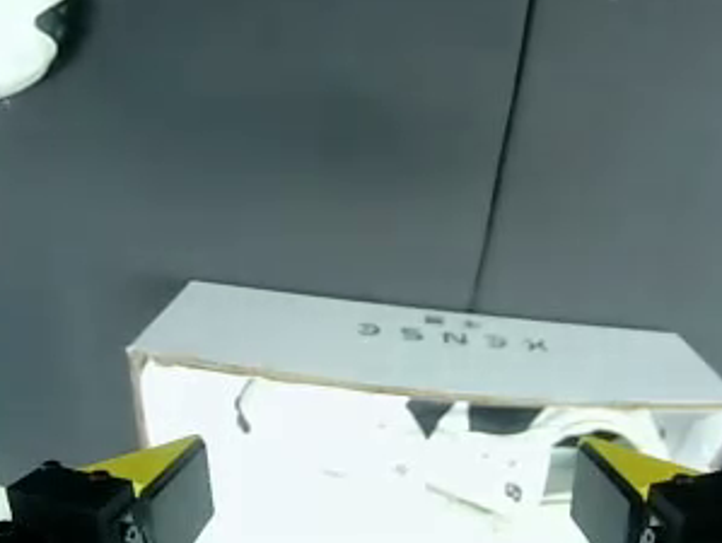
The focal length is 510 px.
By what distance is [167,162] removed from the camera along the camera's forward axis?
0.325 m

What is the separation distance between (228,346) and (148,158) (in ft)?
0.479

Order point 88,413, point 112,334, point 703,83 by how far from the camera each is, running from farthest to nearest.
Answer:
point 88,413 → point 112,334 → point 703,83

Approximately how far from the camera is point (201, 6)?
0.945ft

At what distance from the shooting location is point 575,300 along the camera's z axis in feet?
1.112

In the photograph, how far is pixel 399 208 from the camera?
0.326m

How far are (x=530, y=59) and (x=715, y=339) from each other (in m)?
0.271

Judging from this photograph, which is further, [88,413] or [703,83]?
[88,413]

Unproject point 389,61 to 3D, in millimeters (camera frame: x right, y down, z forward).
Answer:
(17, -129, 295)

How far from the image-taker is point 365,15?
28.6 centimetres

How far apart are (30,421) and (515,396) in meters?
0.455

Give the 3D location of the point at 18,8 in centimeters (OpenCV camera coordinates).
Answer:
(-22.1, -16.3, 23.7)

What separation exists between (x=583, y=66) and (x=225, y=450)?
326mm

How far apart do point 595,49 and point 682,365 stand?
223 mm

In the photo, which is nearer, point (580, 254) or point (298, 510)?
point (298, 510)

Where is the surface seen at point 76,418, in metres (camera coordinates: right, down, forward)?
(-0.268, 0.138, 0.410)

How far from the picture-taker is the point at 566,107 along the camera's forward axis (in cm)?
29.5

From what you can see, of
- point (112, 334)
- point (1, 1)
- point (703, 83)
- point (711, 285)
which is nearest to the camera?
point (1, 1)

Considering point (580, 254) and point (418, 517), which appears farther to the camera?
point (580, 254)

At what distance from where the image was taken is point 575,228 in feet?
1.054

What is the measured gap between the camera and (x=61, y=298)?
0.368 metres

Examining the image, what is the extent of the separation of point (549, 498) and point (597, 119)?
246 millimetres

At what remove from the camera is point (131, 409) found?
39.8cm
